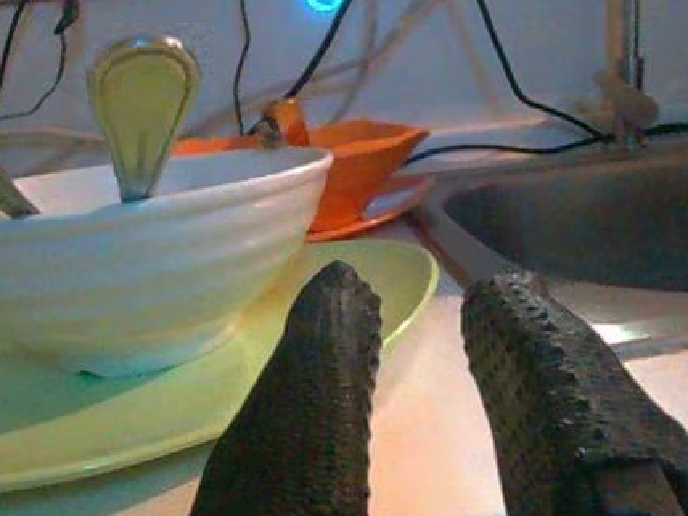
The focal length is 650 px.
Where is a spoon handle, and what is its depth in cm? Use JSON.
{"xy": [140, 106], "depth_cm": 18.1}
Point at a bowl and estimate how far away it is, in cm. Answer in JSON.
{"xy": [111, 264], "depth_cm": 18.3}
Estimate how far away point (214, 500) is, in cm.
6.3
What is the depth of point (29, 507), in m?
0.162
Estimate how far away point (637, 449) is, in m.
0.062
